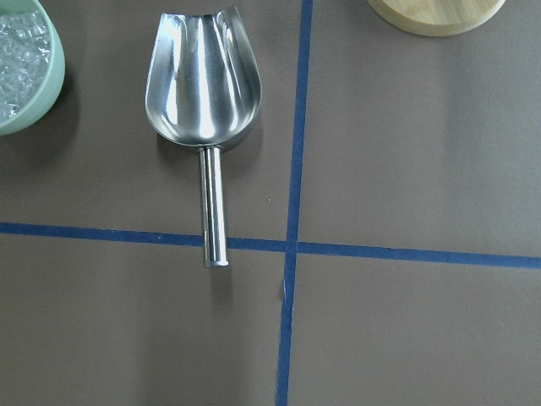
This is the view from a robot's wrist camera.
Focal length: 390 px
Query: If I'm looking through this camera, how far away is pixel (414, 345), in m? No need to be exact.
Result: 0.34 m
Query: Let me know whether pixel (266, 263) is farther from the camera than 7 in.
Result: Yes
